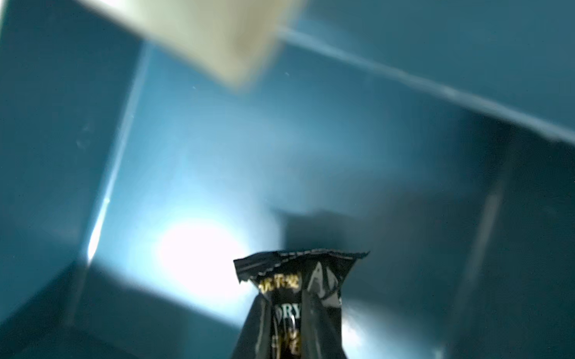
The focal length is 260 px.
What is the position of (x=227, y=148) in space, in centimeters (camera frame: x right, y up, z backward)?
(-3.1, 1.5, -13.3)

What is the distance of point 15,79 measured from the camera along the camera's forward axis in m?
0.084

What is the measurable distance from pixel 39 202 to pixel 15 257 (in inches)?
0.89

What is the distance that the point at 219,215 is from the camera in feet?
0.451

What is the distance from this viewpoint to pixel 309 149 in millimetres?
131

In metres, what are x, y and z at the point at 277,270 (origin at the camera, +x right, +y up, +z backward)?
(-0.004, -0.030, -0.096)

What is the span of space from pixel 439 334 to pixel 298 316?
0.096m

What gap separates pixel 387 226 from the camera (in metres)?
0.135

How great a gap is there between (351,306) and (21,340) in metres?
0.160

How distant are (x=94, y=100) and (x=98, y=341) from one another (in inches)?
4.76

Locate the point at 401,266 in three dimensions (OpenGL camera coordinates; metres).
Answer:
(0.058, -0.041, -0.137)

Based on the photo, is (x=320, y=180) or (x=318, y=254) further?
(x=320, y=180)

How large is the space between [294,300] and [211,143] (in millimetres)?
81

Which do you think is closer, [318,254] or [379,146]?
[318,254]

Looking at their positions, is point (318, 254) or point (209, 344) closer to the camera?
point (318, 254)

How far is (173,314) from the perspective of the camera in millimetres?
145

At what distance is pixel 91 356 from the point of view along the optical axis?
5.48 inches

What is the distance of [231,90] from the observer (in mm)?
130

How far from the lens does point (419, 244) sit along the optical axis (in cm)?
13.6

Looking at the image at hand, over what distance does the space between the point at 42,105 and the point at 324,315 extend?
0.405ft

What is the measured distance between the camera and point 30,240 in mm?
111
